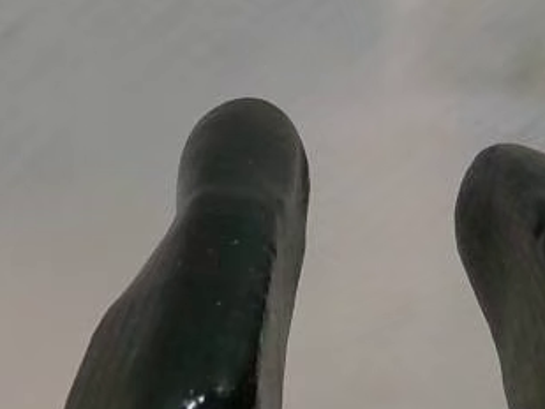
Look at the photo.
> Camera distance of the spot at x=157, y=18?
Around 14.7cm
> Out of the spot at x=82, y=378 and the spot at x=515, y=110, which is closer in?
The spot at x=82, y=378
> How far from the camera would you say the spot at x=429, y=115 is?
Around 18.2cm
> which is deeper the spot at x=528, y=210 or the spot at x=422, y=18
The spot at x=422, y=18
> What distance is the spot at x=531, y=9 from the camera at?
Around 16.8cm
